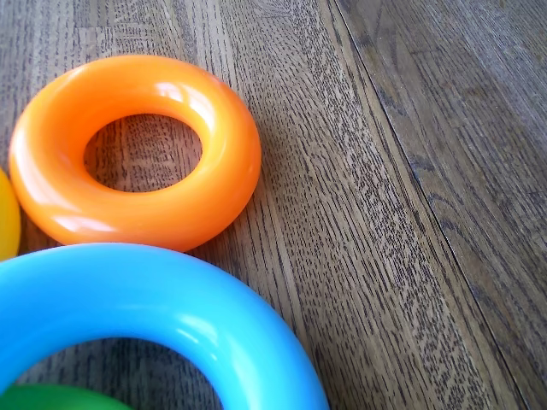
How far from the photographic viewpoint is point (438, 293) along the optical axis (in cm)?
17.9

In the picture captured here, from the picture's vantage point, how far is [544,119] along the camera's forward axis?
0.25 metres

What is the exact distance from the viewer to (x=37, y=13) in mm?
215

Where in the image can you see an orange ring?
(51,171)

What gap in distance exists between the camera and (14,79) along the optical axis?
0.625 ft

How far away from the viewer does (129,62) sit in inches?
6.98

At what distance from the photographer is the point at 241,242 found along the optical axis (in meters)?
0.17

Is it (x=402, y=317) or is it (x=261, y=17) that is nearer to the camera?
(x=402, y=317)

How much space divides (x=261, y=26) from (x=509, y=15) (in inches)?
6.59

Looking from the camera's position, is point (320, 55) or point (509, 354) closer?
point (509, 354)

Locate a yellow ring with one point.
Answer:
(4, 225)

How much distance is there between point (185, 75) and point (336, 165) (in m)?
0.07

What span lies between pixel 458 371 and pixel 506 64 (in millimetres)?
185

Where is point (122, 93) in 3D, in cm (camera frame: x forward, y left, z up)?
(17.7, 5.8, 4.1)

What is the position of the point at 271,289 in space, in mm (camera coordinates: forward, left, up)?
(168, 0, -35)

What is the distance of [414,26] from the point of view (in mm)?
267

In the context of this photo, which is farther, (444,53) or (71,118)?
(444,53)

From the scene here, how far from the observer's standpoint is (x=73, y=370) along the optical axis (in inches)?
5.46

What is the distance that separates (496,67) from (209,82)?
0.17m

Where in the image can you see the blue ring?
[172,291]
